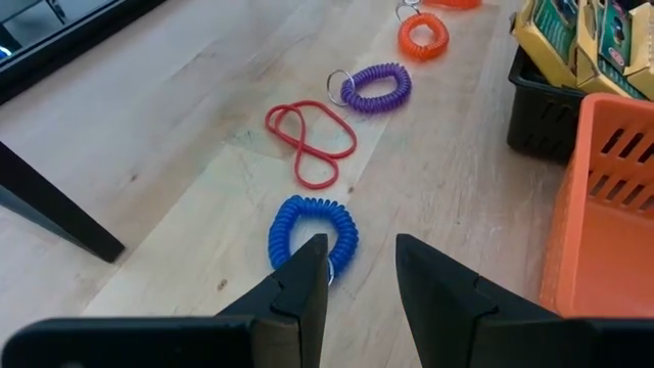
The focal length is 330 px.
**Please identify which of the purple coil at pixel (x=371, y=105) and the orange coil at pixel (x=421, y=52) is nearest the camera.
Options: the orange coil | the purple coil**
the purple coil

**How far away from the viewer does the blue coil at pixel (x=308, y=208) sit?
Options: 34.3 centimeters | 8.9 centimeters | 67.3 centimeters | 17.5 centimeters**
17.5 centimeters

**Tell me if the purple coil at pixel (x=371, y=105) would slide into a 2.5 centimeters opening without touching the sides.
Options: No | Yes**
No

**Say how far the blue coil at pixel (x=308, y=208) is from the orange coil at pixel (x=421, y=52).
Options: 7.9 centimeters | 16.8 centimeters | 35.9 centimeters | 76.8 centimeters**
16.8 centimeters

